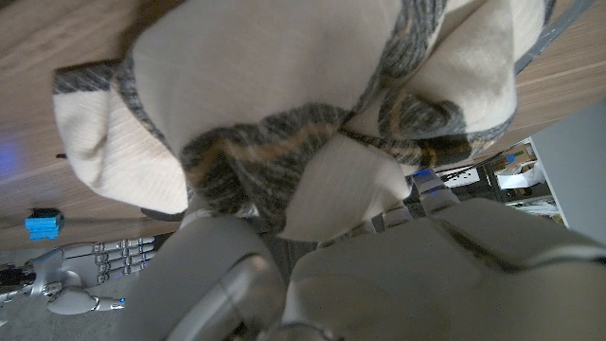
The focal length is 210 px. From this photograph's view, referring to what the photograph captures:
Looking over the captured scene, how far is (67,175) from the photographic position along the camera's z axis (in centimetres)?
26.7

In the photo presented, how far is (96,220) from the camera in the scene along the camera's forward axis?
0.485 m

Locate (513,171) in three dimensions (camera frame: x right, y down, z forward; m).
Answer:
(1.341, -0.054, 1.341)

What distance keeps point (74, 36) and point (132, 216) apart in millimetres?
518

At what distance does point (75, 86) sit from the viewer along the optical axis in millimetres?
121

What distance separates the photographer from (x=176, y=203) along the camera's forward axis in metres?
0.183

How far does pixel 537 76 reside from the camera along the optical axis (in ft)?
0.749

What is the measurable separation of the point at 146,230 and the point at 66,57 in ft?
2.511

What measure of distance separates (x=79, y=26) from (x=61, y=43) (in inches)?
0.66

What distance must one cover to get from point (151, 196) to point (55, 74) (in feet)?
0.278

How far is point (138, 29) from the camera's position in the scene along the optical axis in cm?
10.9

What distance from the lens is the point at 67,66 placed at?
121 millimetres

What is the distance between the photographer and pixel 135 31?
11.0cm

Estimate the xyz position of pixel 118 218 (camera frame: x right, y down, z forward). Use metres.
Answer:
(-0.444, 0.082, 0.503)

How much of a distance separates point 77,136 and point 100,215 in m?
0.455

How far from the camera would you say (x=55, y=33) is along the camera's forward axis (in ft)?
0.344

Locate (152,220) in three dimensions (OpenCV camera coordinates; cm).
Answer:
(-41.8, 10.0, 58.0)
